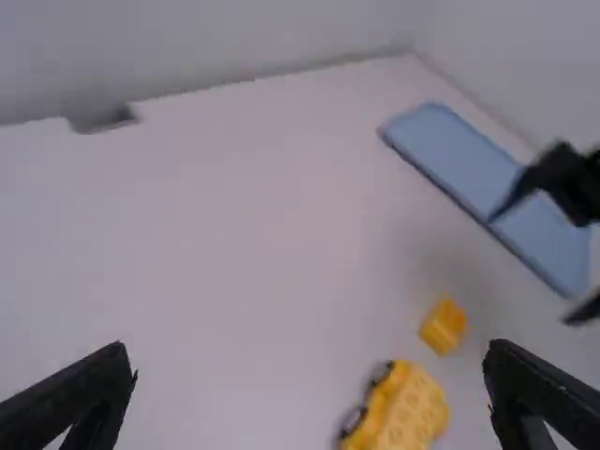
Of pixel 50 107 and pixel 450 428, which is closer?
pixel 450 428

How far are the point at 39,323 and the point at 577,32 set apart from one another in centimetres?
94.8

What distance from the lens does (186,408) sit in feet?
0.780

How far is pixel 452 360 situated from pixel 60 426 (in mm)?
356

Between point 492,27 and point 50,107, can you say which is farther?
point 492,27

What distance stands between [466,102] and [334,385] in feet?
2.626

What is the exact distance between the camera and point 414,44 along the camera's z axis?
0.915 meters

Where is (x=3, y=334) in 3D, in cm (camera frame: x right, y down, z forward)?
(-18.7, 6.5, 22.2)

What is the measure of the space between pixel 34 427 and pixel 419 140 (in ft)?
2.065

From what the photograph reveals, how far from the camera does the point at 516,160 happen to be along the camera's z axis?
740 millimetres

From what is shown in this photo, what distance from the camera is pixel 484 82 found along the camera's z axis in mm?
849

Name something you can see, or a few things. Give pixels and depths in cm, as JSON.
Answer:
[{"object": "blue tray", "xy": [459, 155], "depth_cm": 64.9}, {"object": "yellow car", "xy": [408, 412], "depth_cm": 25.5}]

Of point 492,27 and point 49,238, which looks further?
point 492,27

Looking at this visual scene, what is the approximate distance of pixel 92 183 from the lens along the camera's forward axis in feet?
1.030

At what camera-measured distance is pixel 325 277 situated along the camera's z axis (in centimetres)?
35.5

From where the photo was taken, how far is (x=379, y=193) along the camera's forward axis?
1.576 ft

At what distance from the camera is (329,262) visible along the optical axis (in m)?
0.371

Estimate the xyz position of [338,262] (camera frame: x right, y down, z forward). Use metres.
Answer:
(0.031, 0.035, 0.375)
